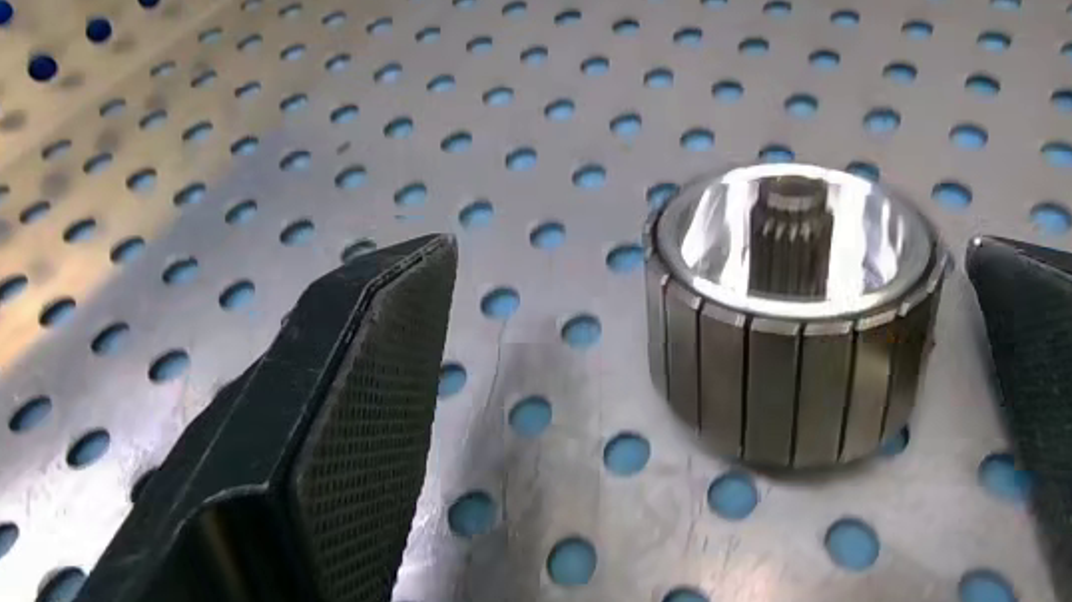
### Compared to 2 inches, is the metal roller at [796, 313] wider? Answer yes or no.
no

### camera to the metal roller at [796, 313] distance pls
Around 8.6 centimetres.

